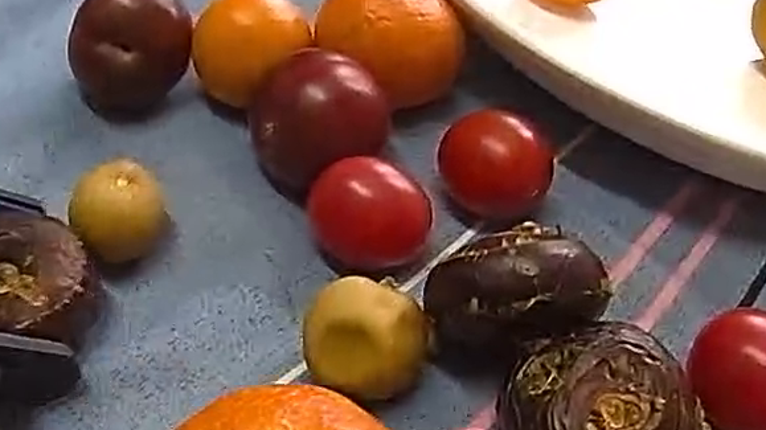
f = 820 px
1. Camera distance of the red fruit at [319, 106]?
8.1 in, roughly.
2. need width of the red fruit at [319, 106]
My estimate is 1.5 in.
